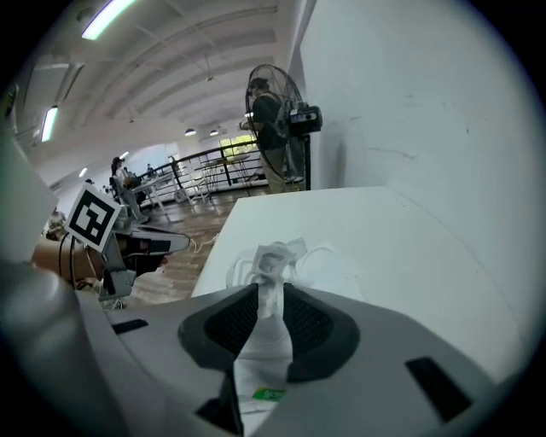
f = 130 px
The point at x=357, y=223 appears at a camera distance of 0.3 metres.
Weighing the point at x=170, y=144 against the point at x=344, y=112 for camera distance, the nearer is the point at x=344, y=112.
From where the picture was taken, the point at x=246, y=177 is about 2.8 metres away.
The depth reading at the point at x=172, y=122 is 2.8 metres.
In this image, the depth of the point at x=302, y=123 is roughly 0.6 metres.
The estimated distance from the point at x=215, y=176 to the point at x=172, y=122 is 2.7 metres.
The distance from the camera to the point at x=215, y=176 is 2.7 metres.
